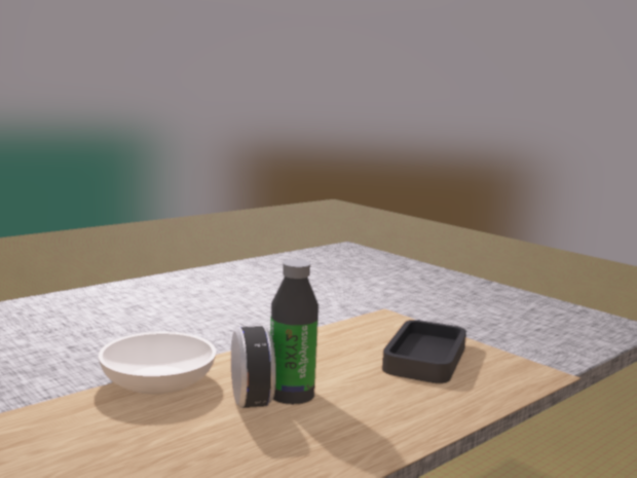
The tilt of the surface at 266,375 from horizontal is 81°.
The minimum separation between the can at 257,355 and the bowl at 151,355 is 1.9 cm.
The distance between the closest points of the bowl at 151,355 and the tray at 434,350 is 20.4 cm.
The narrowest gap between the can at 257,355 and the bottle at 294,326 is 0.5 cm.
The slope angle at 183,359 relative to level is 38°.
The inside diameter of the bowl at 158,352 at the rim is 12.1 cm.
